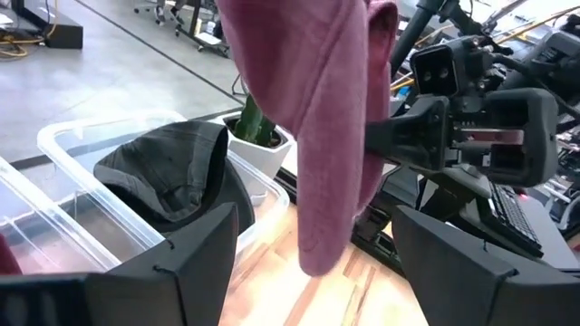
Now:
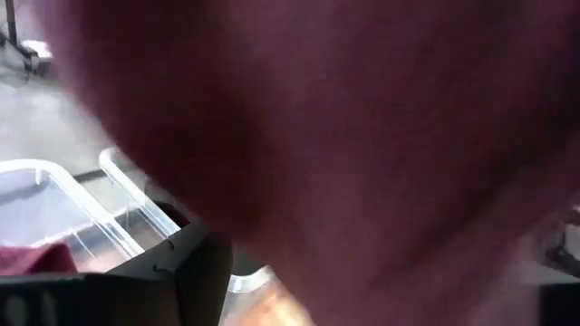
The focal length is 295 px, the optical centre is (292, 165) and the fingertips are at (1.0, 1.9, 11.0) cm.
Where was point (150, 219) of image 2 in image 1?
[103, 205]
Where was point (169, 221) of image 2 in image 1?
[124, 206]
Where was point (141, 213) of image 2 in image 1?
[92, 198]
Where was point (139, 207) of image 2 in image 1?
[88, 193]
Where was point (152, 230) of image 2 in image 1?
[106, 217]
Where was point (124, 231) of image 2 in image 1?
[72, 219]
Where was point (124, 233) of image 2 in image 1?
[72, 221]
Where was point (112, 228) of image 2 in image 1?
[57, 216]
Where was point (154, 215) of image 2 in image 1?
[106, 200]
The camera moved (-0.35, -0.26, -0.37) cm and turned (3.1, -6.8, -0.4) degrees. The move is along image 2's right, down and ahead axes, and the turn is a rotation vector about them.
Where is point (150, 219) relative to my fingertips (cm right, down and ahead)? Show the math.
Same point in image 1: (103, 205)
Lens distortion: small
Without the rotation = (103, 205) rotated by (-3.1, 6.8, 0.4) degrees = (147, 217)
Disparity in x = 147 - 150 = -3 px, too small to triangulate
Estimated depth ~ 30.5 cm
Right of the camera = (x - centre x) * depth / focal length = (150 - 292) * 30.5 / 295 = -14.7 cm
Down from the camera = (y - centre y) * depth / focal length = (219 - 165) * 30.5 / 295 = 5.6 cm
From the fingertips = (right, down, depth) - fingertips = (-14.7, 5.6, 30.5) - (1.0, 1.9, 11.0) = (-15.7, 3.7, 19.5) cm
Between the fingers? no
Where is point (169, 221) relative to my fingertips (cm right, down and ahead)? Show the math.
Same point in image 1: (124, 206)
Lens distortion: small
Without the rotation = (124, 206) rotated by (-3.1, 6.8, 0.4) degrees = (166, 219)
Disparity in x = 166 - 169 = -3 px, too small to triangulate
Estimated depth ~ 30.2 cm
Right of the camera = (x - centre x) * depth / focal length = (169 - 292) * 30.2 / 295 = -12.6 cm
Down from the camera = (y - centre y) * depth / focal length = (221 - 165) * 30.2 / 295 = 5.7 cm
From the fingertips = (right, down, depth) - fingertips = (-12.6, 5.7, 30.2) - (1.0, 1.9, 11.0) = (-13.6, 3.8, 19.2) cm
Between the fingers? no
